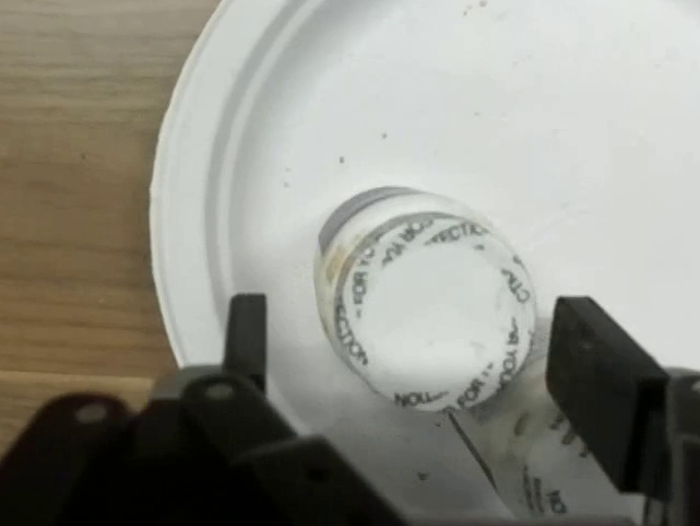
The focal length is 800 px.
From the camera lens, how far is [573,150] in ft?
0.802

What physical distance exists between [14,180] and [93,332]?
2.09 inches

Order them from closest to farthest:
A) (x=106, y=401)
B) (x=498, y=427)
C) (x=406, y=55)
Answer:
(x=106, y=401) → (x=498, y=427) → (x=406, y=55)

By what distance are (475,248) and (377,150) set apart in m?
0.090

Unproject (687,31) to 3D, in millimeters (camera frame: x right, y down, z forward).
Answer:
(97, -67, 240)

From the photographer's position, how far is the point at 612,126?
0.800 ft

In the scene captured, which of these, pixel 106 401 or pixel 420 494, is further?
pixel 420 494

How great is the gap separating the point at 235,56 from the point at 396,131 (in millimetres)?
54

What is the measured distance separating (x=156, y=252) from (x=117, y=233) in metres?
0.025

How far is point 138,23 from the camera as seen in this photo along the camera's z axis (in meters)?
0.234

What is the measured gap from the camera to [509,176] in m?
0.244

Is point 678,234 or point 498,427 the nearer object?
point 498,427

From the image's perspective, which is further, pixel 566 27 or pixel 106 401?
pixel 566 27

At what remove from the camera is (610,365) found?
14.5cm

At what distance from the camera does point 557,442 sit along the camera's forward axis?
6.67 inches

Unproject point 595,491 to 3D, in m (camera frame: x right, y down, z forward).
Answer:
(0.048, 0.045, 0.167)

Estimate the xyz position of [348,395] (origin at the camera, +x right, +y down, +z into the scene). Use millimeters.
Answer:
(-1, 40, 248)

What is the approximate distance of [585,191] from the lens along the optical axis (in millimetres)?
246

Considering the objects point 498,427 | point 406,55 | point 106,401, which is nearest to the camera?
point 106,401

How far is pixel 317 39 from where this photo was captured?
23.0cm

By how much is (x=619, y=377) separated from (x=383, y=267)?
0.046m

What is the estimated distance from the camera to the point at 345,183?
242mm

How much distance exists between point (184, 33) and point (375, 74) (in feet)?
0.193
